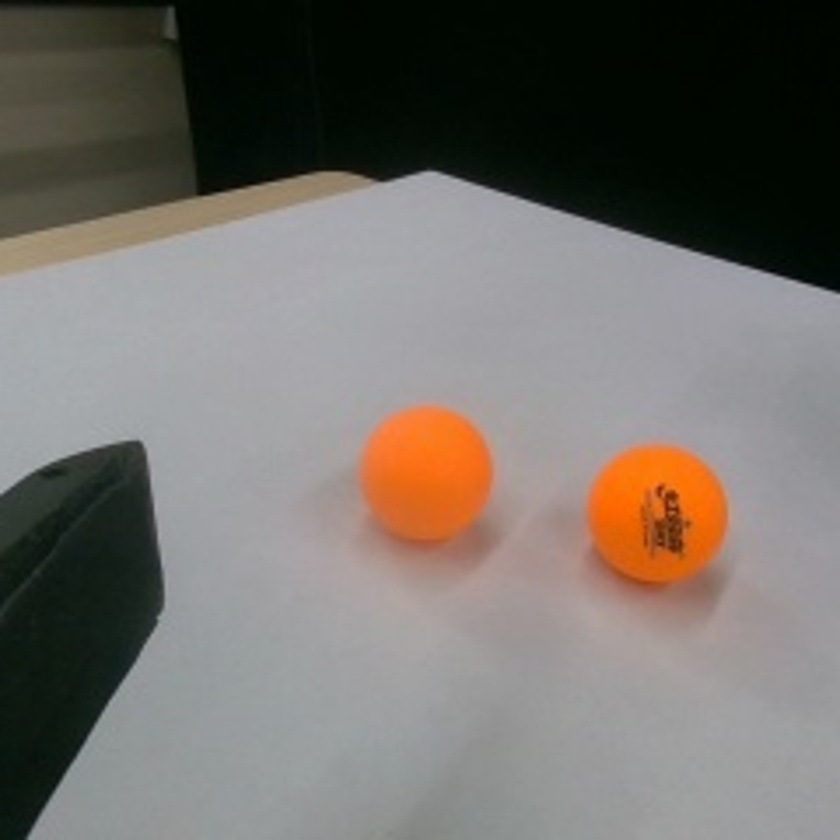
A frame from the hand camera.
**Question:** With the gripper opened to 0.02 metres, will the orange ball @ (428, 460) fit between the fingers?
**Answer:** No.

**Question:** What's the depth of the orange ball @ (428, 460) in this frame, in metres? Answer in a sentence.
**Answer:** The orange ball @ (428, 460) sits 0.215 metres from the camera.

